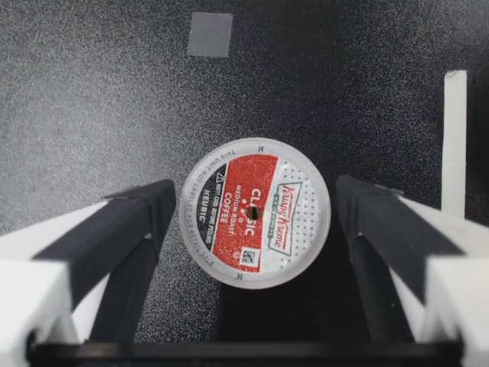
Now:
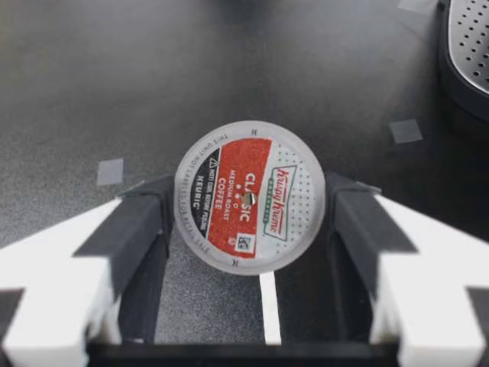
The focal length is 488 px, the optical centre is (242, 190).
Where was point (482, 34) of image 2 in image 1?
out of view
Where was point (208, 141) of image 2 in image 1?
moved
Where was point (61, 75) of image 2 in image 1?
out of view
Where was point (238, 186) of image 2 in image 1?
moved
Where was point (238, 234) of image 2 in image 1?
moved
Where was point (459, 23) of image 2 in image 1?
out of view
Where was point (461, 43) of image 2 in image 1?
out of view
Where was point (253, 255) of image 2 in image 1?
moved
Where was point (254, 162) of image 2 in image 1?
moved
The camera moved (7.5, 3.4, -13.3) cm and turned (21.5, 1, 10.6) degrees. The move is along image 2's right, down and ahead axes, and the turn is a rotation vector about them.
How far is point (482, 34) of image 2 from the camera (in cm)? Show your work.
In image 1: out of view, so can't triangulate
Depth by eye ~ 33.9 cm
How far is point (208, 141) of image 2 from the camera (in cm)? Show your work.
In image 1: it moved, so can't triangulate
Depth by eye ~ 12.5 cm
